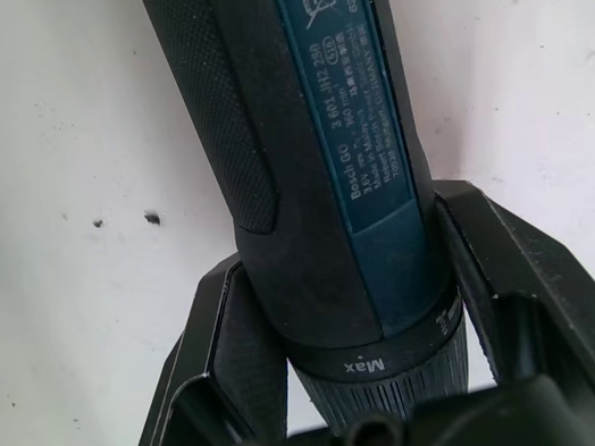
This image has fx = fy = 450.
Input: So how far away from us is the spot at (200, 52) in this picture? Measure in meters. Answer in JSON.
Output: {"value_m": 0.061}
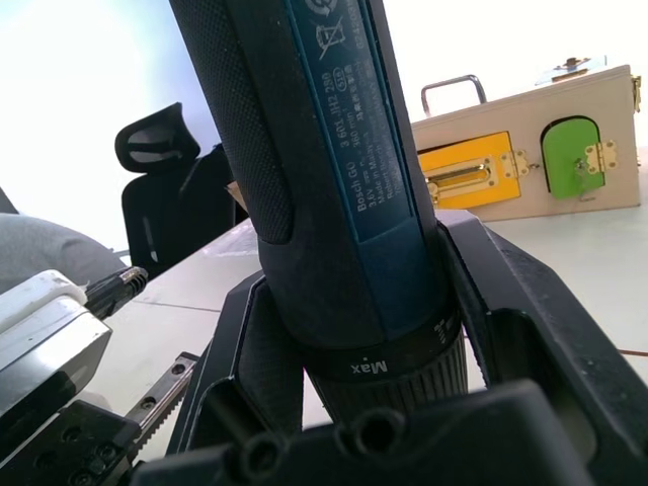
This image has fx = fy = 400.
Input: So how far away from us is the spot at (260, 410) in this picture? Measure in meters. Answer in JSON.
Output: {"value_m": 0.064}
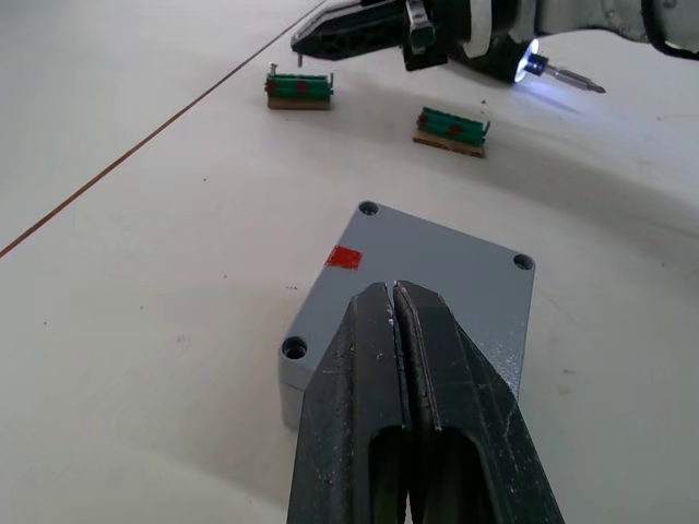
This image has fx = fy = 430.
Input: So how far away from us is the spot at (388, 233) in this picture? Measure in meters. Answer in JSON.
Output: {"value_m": 0.162}
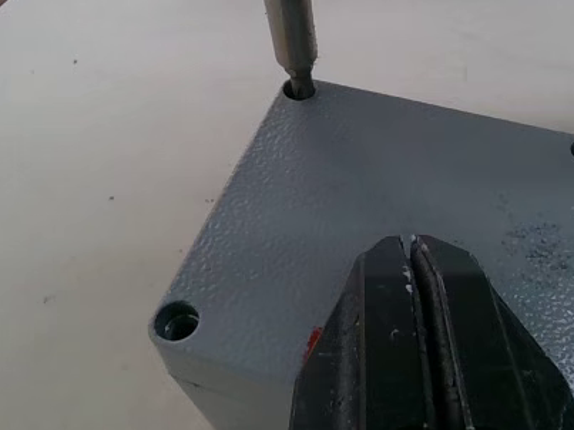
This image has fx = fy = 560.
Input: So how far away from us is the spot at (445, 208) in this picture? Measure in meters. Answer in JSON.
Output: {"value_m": 0.115}
